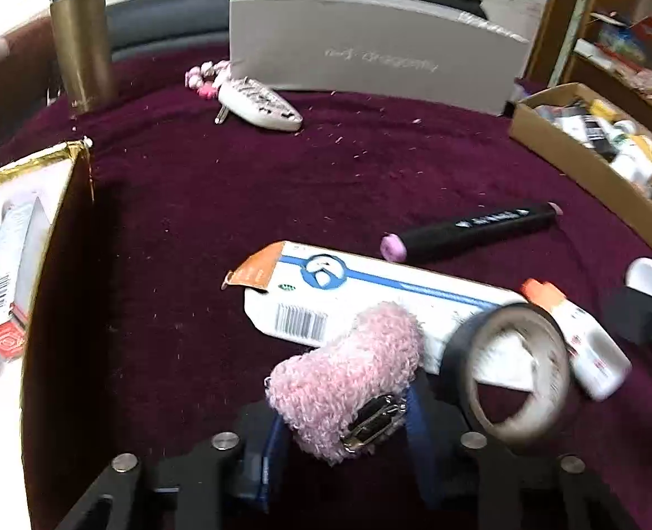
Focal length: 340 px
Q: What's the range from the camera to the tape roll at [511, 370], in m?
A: 0.125 meters.
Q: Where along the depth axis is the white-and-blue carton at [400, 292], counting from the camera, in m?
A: 0.136 meters.
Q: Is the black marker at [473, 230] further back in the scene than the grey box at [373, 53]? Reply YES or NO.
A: NO.
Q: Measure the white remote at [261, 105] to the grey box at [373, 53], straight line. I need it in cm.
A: 12.3 centimeters.
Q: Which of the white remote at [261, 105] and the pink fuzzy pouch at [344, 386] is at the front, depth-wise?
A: The pink fuzzy pouch.
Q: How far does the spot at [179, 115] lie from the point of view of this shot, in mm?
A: 269 millimeters.
